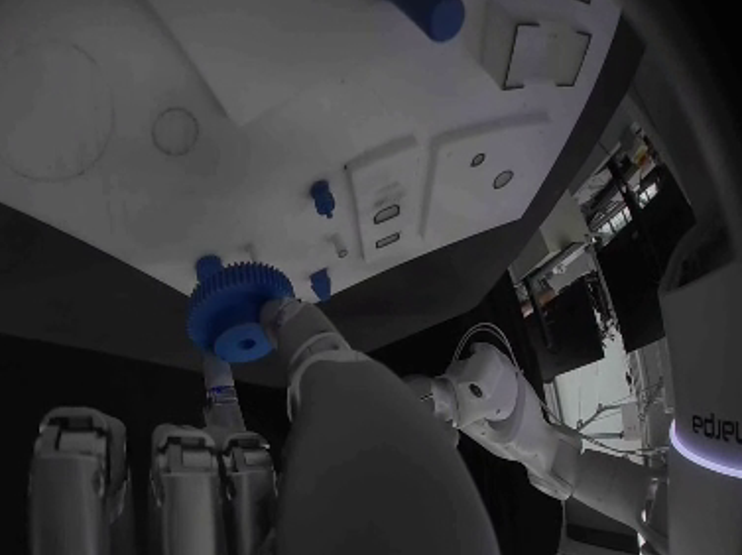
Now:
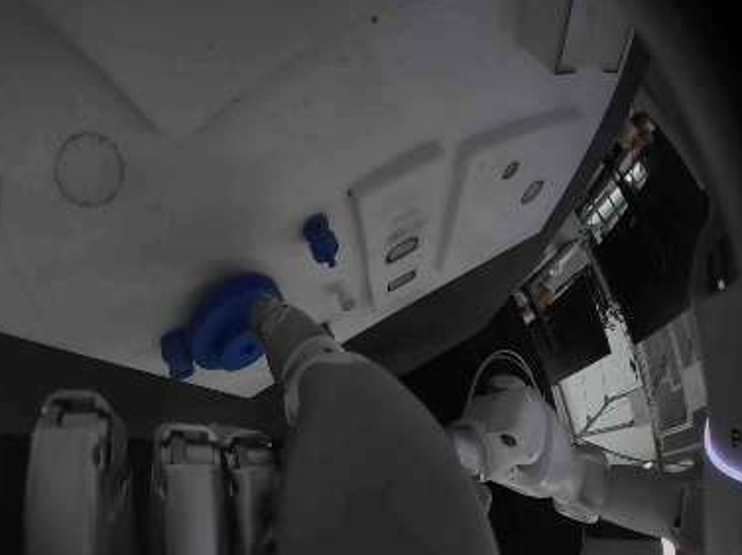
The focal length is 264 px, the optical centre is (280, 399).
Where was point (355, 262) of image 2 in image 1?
[348, 219]
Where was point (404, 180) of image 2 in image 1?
[386, 161]
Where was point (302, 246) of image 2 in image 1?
[309, 202]
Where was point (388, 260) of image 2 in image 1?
[375, 221]
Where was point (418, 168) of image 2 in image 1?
[396, 153]
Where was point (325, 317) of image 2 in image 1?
[325, 265]
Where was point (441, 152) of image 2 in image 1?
[416, 142]
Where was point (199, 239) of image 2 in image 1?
[238, 188]
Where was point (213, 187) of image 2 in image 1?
[253, 155]
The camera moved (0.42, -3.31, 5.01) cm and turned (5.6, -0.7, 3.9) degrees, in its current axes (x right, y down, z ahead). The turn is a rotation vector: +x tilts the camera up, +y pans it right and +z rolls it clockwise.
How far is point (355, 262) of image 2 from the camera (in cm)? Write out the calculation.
Match in image 1: (348, 219)
Lens distortion: too large to triangulate
Depth by eye ≈ 16.0 cm
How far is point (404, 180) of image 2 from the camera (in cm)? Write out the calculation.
Match in image 1: (386, 161)
Lens distortion: too large to triangulate
Depth by eye ≈ 10.2 cm
